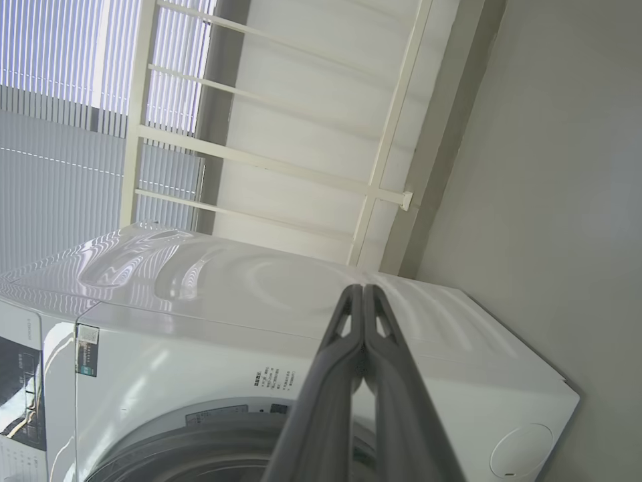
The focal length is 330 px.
What distance is pixel column 186, row 351 from the camera at? Answer in a sentence. The picture puts pixel column 186, row 351 at a depth of 385mm.
I need the actual distance from pixel column 164, row 442 to the white washing machine seen at column 194, row 349, not the on-screen one. Answer in a sentence. The 3D distance between pixel column 164, row 442 and the white washing machine seen at column 194, row 349 comes to 112mm.
Say which is more distant from the camera: pixel column 527, row 248 or pixel column 105, row 428. Answer in a sentence. In this photo, of pixel column 527, row 248 and pixel column 105, row 428, the more distant one is pixel column 527, row 248.
I want to know how far the white washing machine seen at column 194, row 349 is from the camera. Answer in a sentence. The distance from the camera to the white washing machine seen at column 194, row 349 is 385mm.
Given 160mm, is pixel column 164, row 442 nearer the camera than that? (yes/no) No.
Distance of pixel column 465, row 201 from the lens? Answer in a sentence. The picture puts pixel column 465, row 201 at a depth of 1034mm.
Pixel column 394, row 180 and pixel column 329, row 115: distance? Answer in a sentence. The segment joining pixel column 394, row 180 and pixel column 329, row 115 has a length of 346mm.
